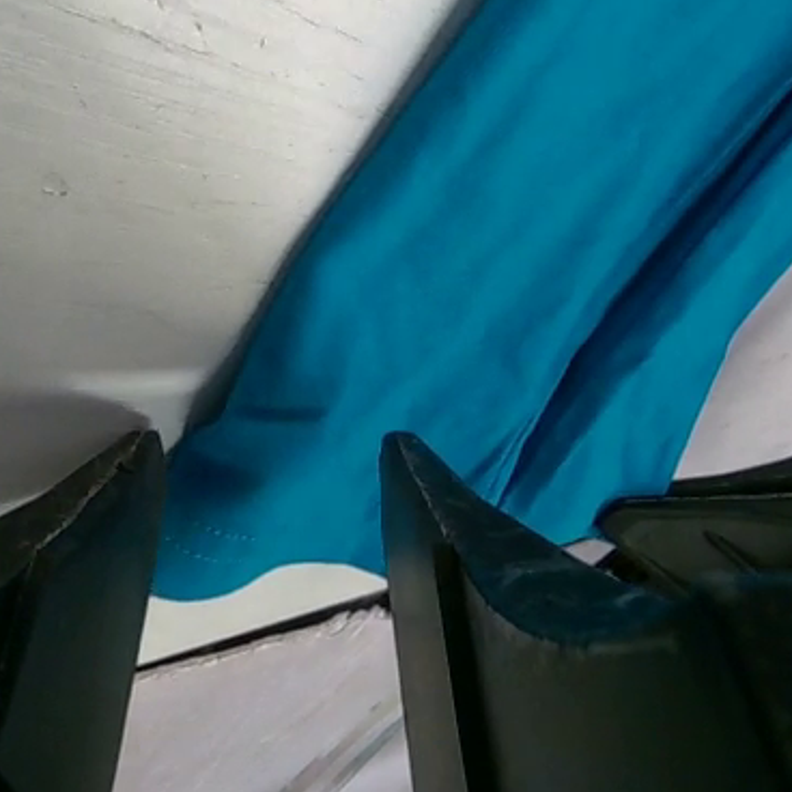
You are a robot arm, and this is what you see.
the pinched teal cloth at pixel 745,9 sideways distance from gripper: Right by 0.089 metres.
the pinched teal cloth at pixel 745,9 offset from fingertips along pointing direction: 0.068 metres.
